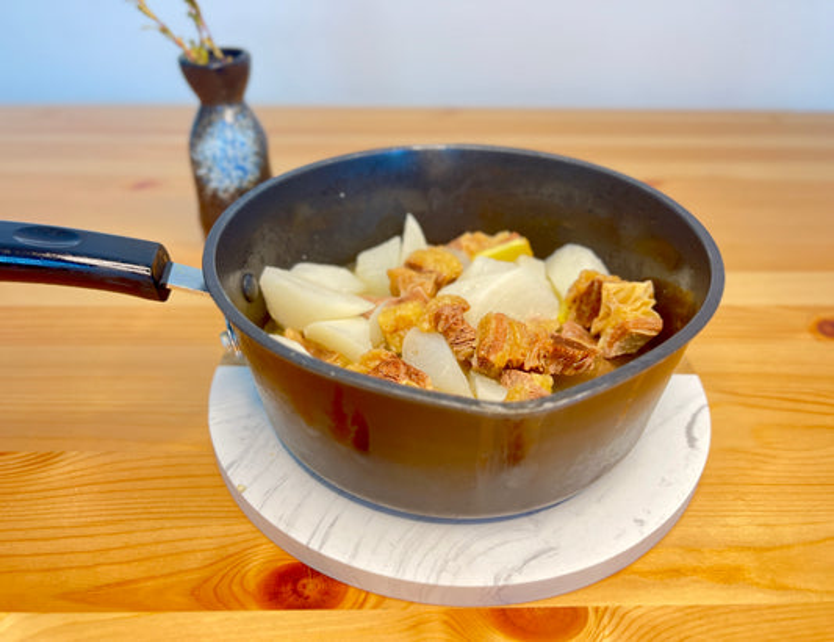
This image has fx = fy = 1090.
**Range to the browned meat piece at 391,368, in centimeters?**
around 44.4 centimeters

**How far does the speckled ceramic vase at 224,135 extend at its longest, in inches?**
around 4.3 inches

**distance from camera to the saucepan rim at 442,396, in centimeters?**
around 38.3 centimeters

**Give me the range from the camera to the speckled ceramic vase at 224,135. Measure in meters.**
around 0.640 meters

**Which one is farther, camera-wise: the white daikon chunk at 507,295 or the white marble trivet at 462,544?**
the white daikon chunk

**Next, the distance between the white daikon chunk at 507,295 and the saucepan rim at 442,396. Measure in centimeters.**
around 13.4 centimeters

